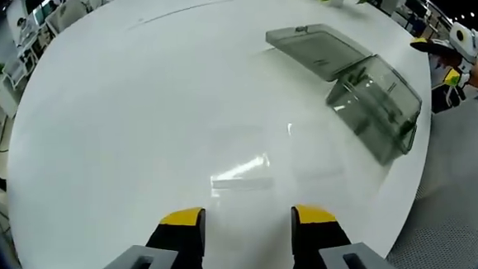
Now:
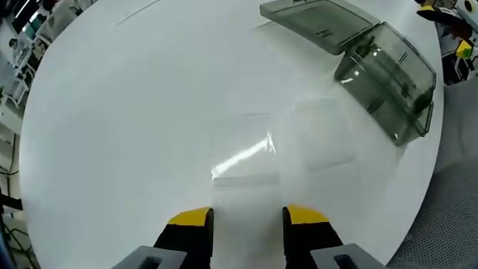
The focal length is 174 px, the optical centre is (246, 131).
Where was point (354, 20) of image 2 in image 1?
[349, 51]
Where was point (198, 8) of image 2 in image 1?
[208, 27]
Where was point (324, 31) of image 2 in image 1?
[321, 60]
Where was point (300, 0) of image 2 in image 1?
[301, 30]
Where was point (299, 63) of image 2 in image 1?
[295, 87]
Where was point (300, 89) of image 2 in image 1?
[294, 109]
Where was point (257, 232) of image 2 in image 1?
[248, 235]
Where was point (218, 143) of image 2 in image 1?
[217, 149]
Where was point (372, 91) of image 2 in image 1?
[360, 115]
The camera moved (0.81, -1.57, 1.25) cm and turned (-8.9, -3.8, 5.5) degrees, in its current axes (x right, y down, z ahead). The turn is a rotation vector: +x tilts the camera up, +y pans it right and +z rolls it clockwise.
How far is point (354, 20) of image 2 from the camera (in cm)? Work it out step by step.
In image 1: (349, 51)
Lens distortion: too large to triangulate
Depth by eye: about 18.6 cm
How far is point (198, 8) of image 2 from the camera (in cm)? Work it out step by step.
In image 1: (208, 27)
Lens distortion: too large to triangulate
Depth by eye: about 22.9 cm
